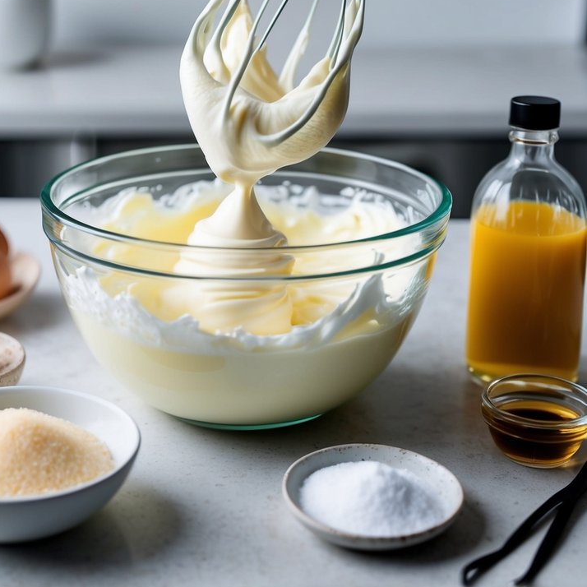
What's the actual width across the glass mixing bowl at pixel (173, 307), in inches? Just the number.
7.9
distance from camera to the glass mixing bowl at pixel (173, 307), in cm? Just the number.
89.5
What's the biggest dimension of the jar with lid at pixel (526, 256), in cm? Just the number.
16.2
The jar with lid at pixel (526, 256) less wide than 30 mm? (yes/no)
No.
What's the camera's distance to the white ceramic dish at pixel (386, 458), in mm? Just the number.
839
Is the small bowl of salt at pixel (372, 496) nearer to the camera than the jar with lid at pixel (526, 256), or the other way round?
small bowl of salt
